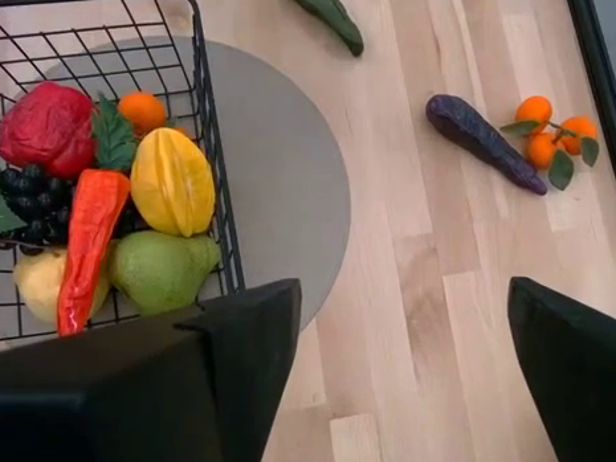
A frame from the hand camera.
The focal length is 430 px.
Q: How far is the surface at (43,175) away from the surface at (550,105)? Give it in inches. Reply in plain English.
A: Around 20.1 inches, point to point.
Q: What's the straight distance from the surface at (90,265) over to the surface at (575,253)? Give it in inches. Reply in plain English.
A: It comes to 19.1 inches.
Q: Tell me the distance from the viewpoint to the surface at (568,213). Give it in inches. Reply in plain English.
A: It's roughly 18.4 inches from the lens.
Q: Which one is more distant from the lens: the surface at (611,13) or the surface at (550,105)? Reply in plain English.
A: The more distant is the surface at (611,13).
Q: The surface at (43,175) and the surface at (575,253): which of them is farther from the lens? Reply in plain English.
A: It would be the surface at (575,253).
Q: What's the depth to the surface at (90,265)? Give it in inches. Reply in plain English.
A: Looks like 14.0 inches.
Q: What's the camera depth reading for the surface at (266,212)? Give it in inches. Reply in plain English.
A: I'd estimate 18.1 inches.
